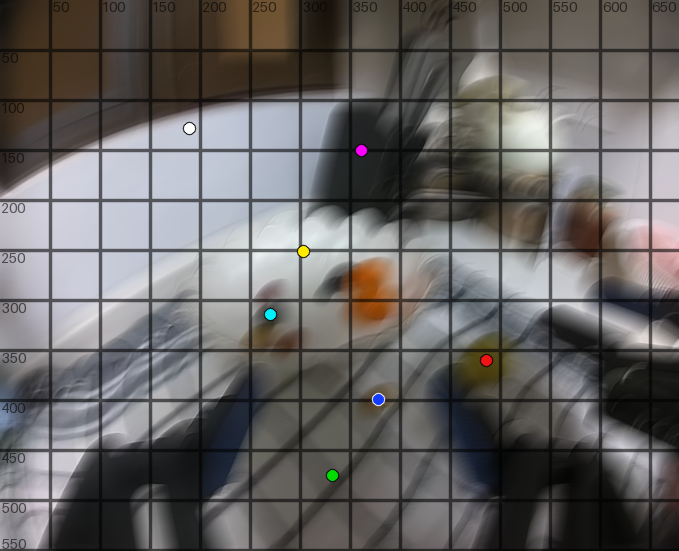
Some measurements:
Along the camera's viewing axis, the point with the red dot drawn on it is 236 millimetres out.
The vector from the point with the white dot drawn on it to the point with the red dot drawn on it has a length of 446 millimetres.
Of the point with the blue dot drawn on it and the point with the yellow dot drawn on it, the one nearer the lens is the point with the blue dot drawn on it.
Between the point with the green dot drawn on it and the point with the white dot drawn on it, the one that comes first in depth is the point with the green dot drawn on it.
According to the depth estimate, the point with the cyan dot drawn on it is 318 millimetres from the camera.
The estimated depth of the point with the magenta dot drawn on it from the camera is 392 millimetres.
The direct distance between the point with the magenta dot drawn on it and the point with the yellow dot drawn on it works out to 168 millimetres.
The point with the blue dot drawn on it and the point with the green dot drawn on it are 75 millimetres apart.
